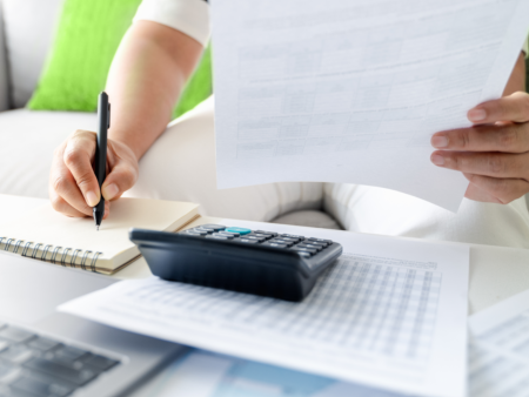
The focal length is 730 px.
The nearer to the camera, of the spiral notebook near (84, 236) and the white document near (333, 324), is the white document.
